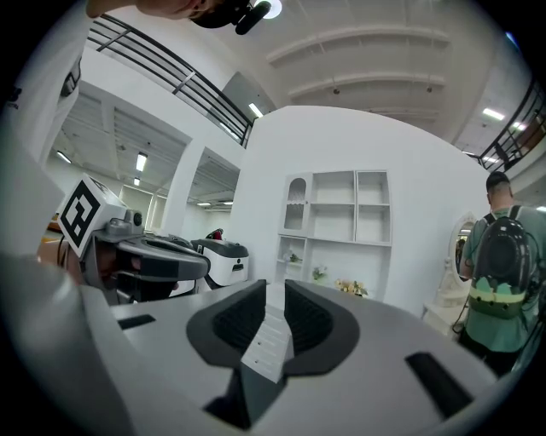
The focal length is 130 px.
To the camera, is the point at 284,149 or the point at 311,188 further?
the point at 284,149

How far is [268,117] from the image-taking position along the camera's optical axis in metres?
2.28

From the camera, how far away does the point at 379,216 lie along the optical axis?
3.388 feet

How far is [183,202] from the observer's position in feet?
4.86

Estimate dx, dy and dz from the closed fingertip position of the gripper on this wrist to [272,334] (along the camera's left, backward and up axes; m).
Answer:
(0.012, -0.617, -0.773)

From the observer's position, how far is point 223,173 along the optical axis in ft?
9.73

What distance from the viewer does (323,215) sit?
1.32 m

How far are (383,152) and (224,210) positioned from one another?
206.04 inches

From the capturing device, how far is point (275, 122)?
2103 millimetres

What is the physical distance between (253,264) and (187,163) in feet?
5.46

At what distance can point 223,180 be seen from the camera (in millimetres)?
3359

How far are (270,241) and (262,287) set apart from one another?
5.038ft

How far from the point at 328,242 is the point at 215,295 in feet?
4.36

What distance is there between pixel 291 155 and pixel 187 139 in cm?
154.2

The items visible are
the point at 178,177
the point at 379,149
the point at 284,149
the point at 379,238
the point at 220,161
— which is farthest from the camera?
the point at 220,161

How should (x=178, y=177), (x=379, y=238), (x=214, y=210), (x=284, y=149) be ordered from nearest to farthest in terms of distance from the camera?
(x=379, y=238) < (x=178, y=177) < (x=284, y=149) < (x=214, y=210)

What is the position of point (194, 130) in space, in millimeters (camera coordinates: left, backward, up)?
(1171, -1486, 1271)

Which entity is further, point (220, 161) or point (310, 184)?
point (220, 161)

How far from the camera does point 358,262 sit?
105.7 centimetres

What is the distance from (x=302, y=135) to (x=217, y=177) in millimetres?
2494

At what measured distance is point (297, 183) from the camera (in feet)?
4.23

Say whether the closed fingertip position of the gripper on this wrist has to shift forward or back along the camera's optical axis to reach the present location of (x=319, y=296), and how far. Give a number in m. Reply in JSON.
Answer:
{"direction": "back", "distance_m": 0.031}

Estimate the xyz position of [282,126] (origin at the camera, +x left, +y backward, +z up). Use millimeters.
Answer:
(-130, -1955, 1583)

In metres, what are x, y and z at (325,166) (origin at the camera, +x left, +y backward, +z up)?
(-0.595, -1.413, 0.609)

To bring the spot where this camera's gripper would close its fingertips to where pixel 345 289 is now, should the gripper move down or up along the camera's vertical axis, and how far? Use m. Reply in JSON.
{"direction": "down", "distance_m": 0.407}

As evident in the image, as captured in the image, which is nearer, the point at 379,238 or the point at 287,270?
the point at 379,238

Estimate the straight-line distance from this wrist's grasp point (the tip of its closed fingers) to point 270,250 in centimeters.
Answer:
152.3
